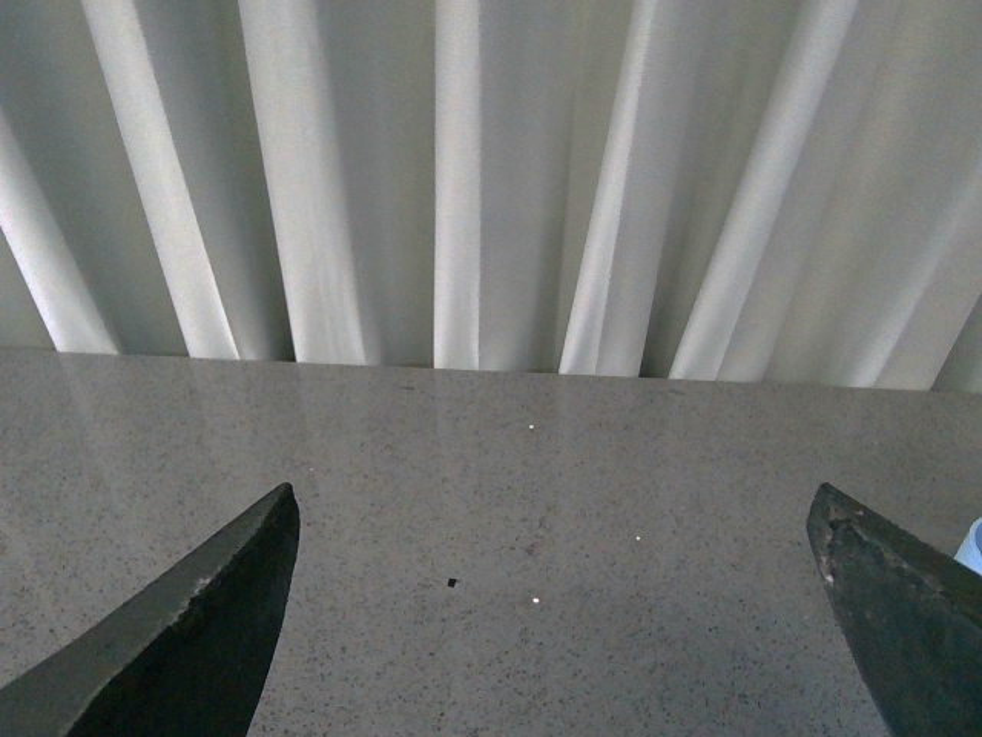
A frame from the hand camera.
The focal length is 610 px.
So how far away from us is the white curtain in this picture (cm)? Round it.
around 53 centimetres
